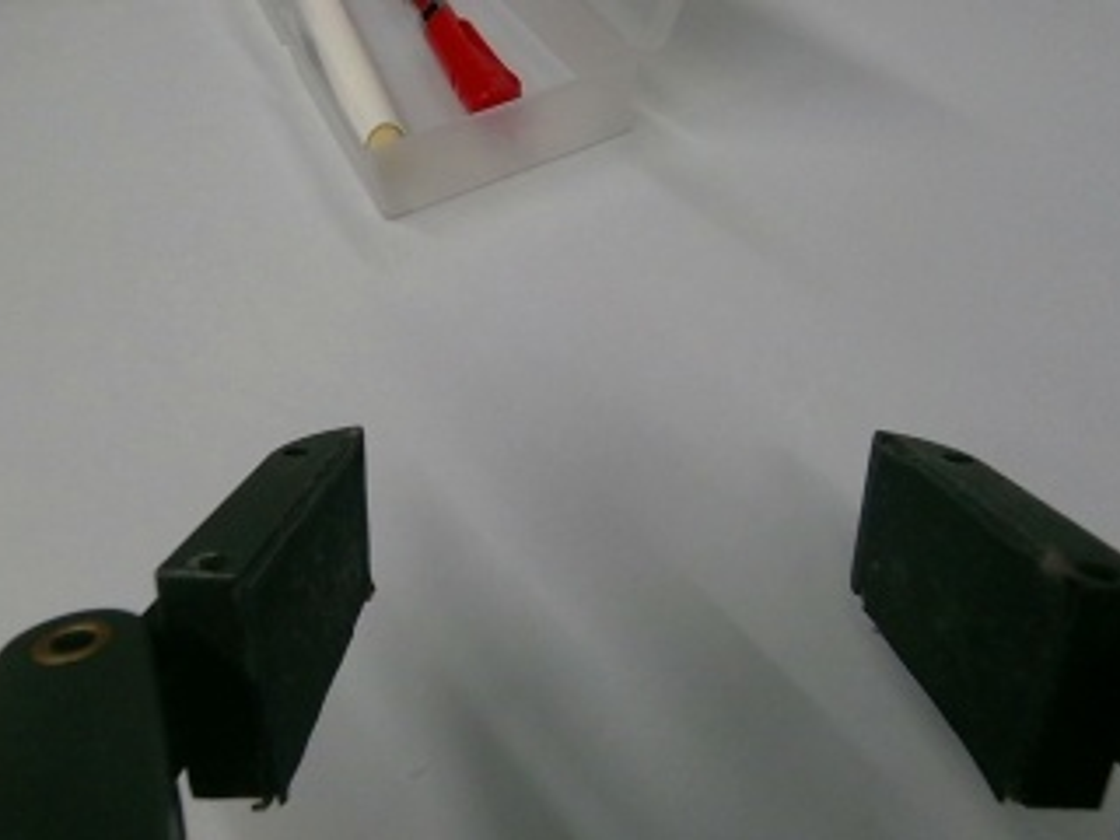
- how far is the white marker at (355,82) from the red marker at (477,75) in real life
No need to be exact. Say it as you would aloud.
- Three centimetres.
